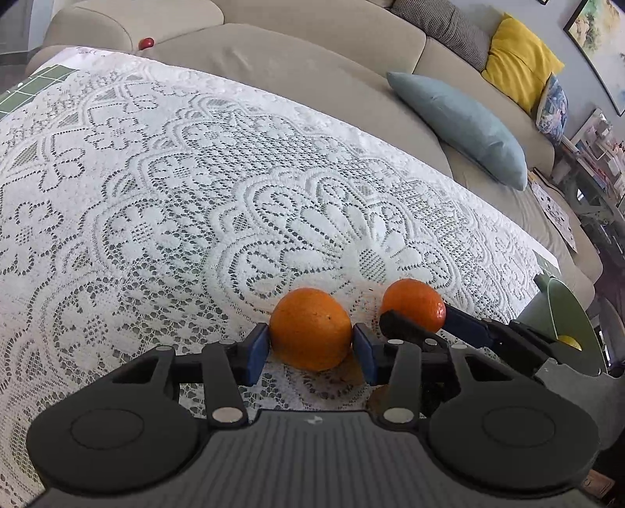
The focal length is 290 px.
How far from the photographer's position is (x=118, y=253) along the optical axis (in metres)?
0.15

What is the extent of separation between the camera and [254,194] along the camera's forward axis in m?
0.24

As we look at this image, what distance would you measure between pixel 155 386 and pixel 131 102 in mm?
327

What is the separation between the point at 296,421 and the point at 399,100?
766 mm

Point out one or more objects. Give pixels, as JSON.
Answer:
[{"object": "white lace tablecloth", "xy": [195, 188]}]

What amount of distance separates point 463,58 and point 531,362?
1302mm

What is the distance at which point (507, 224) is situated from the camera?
0.50 meters

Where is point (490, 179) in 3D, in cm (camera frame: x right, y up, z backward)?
(45.2, 20.9, -62.6)

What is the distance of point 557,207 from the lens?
35.26 inches

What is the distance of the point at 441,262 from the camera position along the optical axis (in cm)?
29.8

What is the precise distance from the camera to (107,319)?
0.13 metres

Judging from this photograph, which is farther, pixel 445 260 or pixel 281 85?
pixel 281 85

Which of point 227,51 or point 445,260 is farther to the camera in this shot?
point 227,51

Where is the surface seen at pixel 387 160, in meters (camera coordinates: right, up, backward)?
(0.105, 0.145, -0.393)

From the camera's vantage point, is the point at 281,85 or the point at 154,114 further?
the point at 281,85

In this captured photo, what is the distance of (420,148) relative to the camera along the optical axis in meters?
0.53

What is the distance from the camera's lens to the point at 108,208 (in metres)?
0.17

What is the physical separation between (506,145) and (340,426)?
0.77 m
